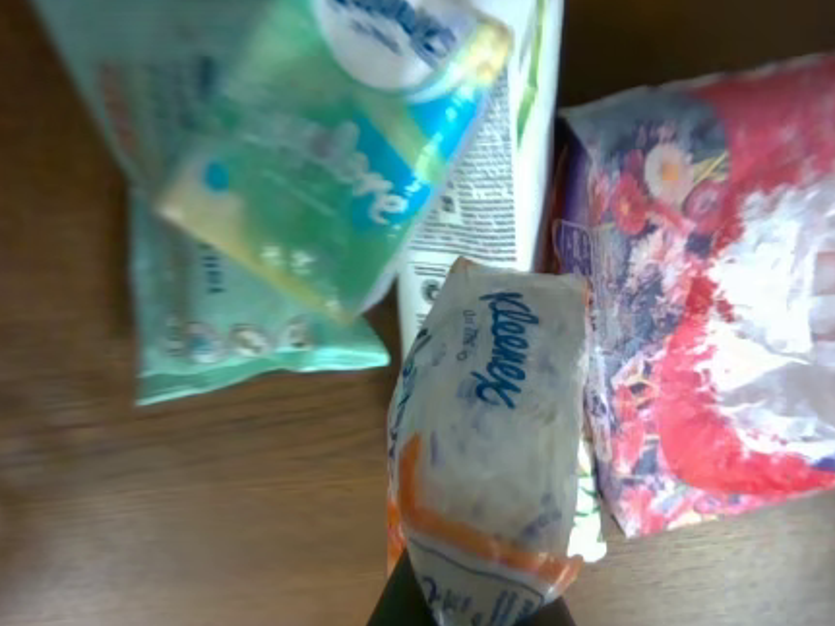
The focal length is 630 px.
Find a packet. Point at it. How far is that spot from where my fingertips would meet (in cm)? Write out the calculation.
Where the fingertips would meet: pixel (471, 566), depth: about 9.5 cm
Packet: pixel (349, 101), depth: about 13.0 cm
Forward = object depth - fingertip depth = 13.0 - 9.5 = 3.5 cm
Right of the fingertips: about -2.6 cm
Down from the fingertips: about -8.4 cm
Total distance = sqrt(forward^2 + right^2 + down^2) = sqrt(3.5^2 + (-2.6)^2 + (-8.4)^2) = 9.5 cm
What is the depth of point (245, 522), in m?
0.244
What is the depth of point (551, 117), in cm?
16.8
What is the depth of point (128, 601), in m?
0.249
